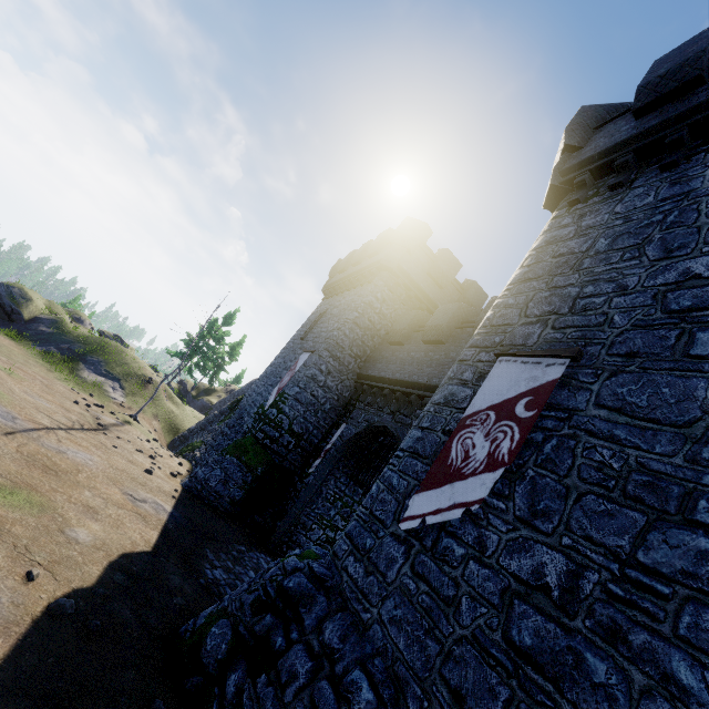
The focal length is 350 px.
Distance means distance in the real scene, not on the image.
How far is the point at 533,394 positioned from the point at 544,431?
724mm

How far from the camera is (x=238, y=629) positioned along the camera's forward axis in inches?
247

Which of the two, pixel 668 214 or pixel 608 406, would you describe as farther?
pixel 668 214

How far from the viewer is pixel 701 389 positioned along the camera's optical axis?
166 inches

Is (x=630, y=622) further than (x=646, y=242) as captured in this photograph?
No

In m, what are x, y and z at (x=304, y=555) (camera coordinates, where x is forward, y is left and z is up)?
(7.46, 1.06, -4.23)

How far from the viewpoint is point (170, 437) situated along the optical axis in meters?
24.5

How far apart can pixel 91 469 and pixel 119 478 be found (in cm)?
88

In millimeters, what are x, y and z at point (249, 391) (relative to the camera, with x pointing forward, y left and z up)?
(24828, 7332, -2599)

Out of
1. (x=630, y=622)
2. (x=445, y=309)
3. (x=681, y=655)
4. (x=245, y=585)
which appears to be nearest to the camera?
(x=681, y=655)

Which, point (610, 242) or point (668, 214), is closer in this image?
point (668, 214)

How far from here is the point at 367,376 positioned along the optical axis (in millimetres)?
17406

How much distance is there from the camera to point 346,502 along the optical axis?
51.7 feet

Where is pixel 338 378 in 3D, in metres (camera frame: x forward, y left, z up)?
(18.20, 0.82, -1.22)

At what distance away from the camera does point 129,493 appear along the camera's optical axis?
10633 mm

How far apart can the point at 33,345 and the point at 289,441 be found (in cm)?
1892

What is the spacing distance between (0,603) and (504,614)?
7041mm

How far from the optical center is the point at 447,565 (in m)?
5.13

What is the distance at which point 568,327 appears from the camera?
6.49 metres

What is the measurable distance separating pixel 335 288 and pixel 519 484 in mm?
21661

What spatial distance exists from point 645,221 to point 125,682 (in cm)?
1192

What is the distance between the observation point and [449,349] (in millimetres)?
13469

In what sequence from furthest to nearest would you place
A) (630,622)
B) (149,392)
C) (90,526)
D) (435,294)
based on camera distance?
(149,392) > (435,294) > (90,526) > (630,622)
